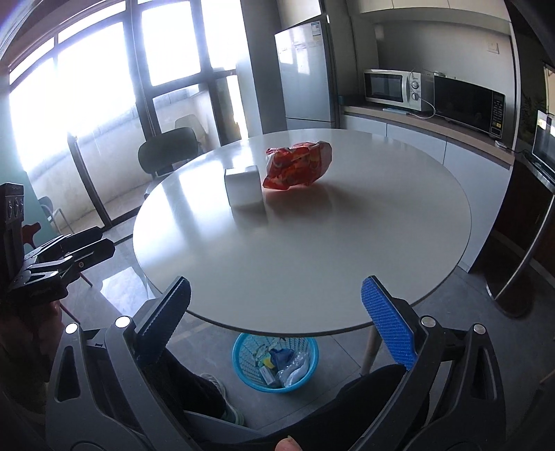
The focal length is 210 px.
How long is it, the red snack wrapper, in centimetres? Approx. 11.6 centimeters
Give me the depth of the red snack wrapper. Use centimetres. Approx. 35.2 centimeters
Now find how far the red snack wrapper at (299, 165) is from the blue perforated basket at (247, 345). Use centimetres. Approx. 62.0 centimeters
